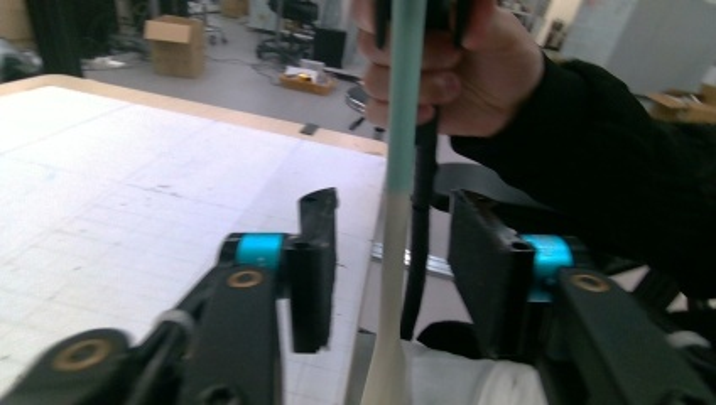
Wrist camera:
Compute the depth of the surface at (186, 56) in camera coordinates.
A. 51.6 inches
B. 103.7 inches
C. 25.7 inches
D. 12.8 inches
B. 103.7 inches
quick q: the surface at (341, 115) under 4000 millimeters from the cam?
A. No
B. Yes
B. Yes
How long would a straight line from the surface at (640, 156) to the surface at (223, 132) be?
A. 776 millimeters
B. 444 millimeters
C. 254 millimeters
B. 444 millimeters
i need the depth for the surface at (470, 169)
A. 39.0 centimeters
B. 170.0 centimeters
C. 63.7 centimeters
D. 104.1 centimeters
A. 39.0 centimeters
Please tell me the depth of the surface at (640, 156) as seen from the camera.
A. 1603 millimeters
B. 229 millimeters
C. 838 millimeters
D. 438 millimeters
B. 229 millimeters
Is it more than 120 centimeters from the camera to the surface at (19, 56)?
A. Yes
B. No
A. Yes
